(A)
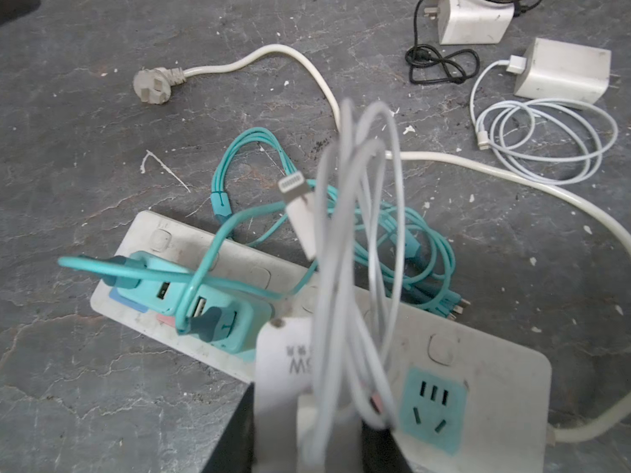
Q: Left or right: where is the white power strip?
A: right
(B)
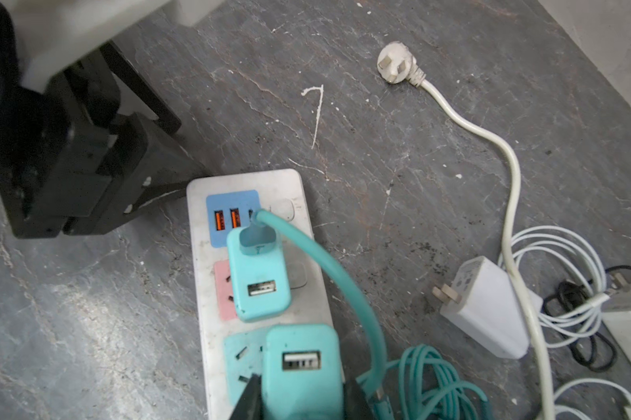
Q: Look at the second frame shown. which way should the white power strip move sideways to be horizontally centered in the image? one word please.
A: right
